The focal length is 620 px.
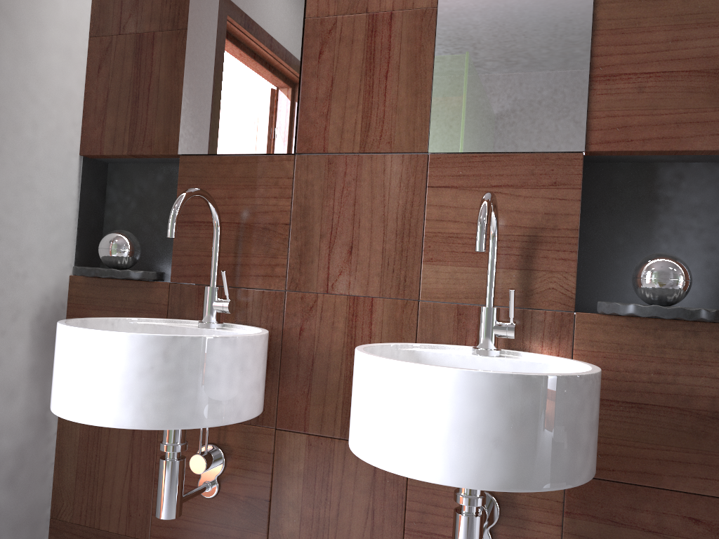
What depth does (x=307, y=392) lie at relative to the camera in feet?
4.61

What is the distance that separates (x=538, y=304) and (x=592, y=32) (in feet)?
1.82

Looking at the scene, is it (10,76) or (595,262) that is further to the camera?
(10,76)

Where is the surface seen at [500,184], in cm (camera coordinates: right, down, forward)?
(29, -18, 129)

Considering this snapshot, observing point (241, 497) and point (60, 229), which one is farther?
point (60, 229)

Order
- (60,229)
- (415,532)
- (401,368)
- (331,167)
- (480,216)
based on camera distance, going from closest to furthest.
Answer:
1. (401,368)
2. (480,216)
3. (415,532)
4. (331,167)
5. (60,229)

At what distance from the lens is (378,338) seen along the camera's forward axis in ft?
4.45

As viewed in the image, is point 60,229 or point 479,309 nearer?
point 479,309

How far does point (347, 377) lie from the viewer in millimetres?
1375

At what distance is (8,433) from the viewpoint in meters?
1.49

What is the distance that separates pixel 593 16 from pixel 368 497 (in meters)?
1.10

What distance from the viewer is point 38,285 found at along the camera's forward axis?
155 cm

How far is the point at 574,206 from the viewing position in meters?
1.24

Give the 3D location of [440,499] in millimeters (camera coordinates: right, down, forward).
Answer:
(169, 479, 1296)

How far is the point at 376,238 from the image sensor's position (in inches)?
53.9

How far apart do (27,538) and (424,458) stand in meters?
1.21

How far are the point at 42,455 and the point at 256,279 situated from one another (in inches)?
29.0

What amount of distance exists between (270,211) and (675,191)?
0.88 meters

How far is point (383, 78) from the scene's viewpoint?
1.38 metres

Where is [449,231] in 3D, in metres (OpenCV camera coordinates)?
(0.19, -0.08, 1.32)

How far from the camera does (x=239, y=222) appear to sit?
4.87ft

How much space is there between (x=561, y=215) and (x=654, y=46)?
367mm

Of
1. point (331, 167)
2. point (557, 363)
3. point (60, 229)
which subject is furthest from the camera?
point (60, 229)
